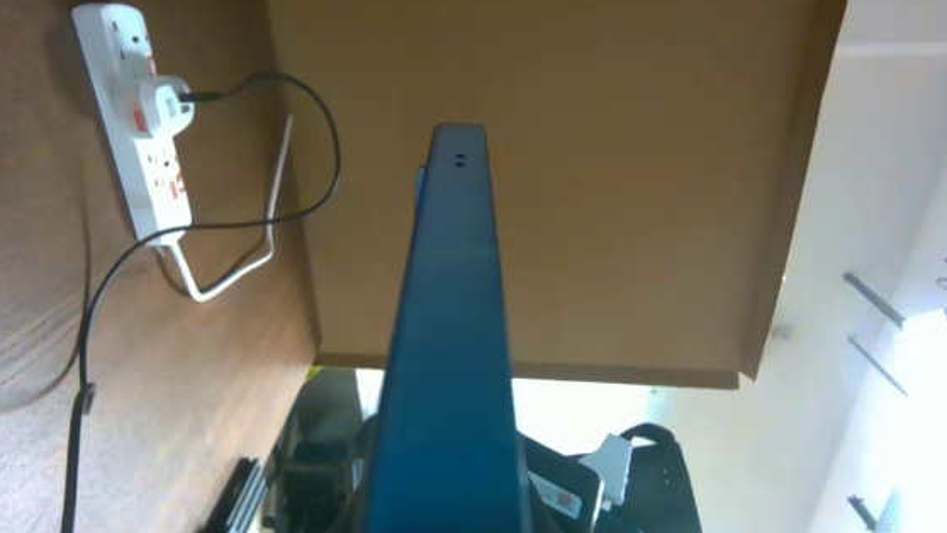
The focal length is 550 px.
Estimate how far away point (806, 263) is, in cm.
238.1
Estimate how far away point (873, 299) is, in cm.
238.7
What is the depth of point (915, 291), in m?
2.378
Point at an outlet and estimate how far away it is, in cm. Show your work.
Location: (111, 28)
Edge pixels: (104, 4), (167, 228)
Size in the image = sqrt((167 - 104)**2 + (228 - 4)**2) = 233 px
Actual size ~ 19.3 cm
Depth = focal length * actual size / size in the image = 550 * 19.3 / 233 = 45.6 cm
